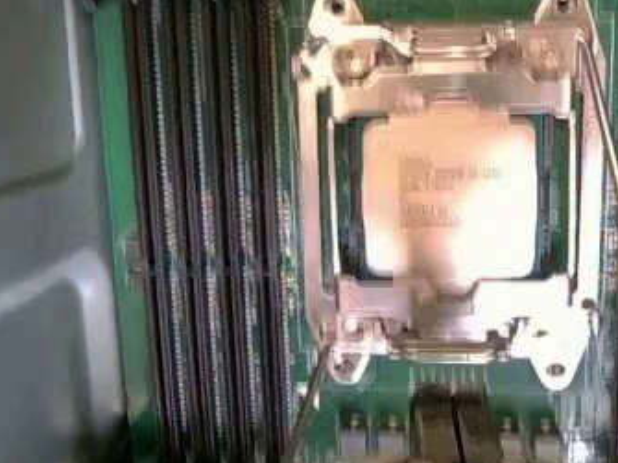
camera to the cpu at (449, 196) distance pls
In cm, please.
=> The cpu at (449, 196) sits about 17.5 cm away.
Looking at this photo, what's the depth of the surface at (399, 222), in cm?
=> Close to 17.9 cm.
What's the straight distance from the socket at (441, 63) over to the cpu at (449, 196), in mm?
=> It's about 32 mm.
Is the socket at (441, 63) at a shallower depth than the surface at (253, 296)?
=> Yes
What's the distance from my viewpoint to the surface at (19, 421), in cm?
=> Its depth is about 17.4 cm.
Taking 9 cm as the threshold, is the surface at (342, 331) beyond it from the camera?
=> Yes
